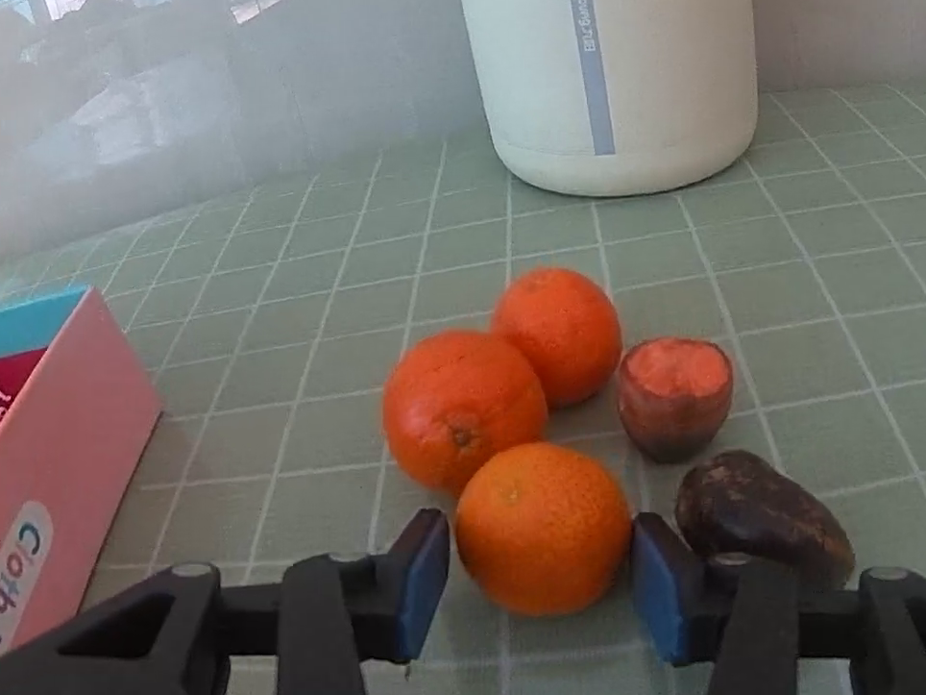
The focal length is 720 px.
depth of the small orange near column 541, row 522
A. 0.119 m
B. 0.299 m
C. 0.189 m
A. 0.119 m
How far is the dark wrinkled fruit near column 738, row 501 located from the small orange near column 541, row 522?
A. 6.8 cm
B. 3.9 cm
B. 3.9 cm
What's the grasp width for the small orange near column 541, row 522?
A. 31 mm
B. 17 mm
A. 31 mm
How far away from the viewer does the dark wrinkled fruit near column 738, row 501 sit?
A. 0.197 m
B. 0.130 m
B. 0.130 m
